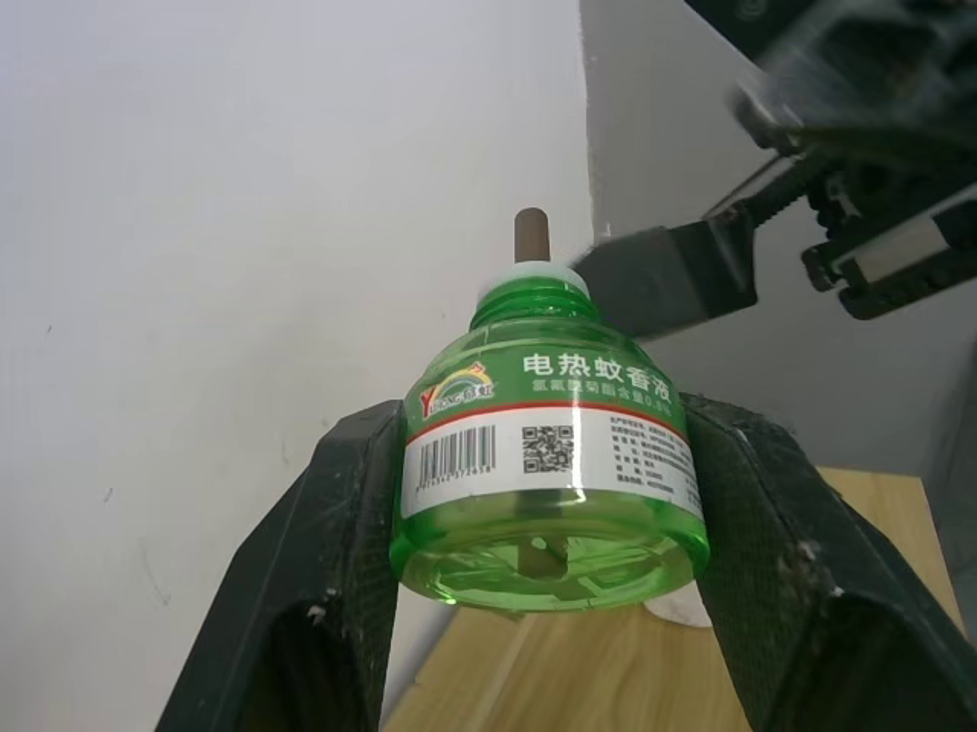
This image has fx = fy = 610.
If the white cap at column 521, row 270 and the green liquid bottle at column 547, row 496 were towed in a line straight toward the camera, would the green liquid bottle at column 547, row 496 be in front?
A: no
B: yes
B

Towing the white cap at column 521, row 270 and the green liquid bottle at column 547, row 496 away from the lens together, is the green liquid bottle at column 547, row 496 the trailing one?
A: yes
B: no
A

